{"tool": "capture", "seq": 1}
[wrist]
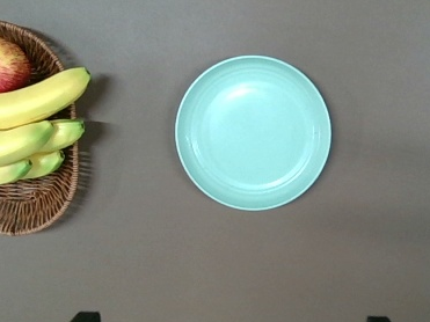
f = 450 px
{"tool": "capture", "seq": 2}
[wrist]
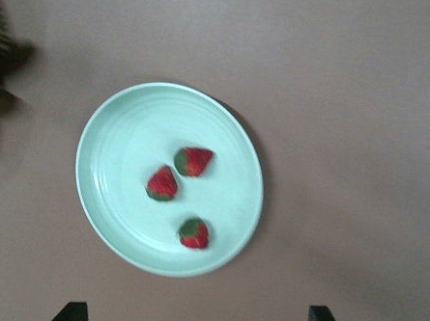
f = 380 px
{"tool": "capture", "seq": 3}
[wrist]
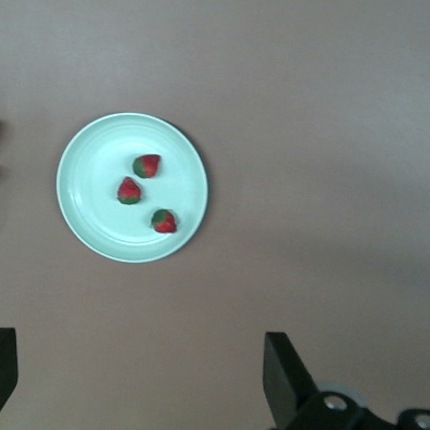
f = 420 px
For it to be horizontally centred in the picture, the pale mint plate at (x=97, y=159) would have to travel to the right.
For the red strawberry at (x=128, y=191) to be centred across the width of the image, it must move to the right.
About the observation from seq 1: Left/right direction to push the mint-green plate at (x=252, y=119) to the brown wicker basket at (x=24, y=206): left.
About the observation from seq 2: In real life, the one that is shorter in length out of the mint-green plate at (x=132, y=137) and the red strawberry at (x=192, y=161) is the red strawberry.
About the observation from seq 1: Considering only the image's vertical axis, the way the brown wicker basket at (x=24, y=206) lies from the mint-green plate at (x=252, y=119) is down.
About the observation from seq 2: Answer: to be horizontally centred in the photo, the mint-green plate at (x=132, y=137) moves right.
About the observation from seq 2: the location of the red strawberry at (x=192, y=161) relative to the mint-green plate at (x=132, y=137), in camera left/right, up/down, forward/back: 66 mm to the right, 28 mm down and 37 mm back
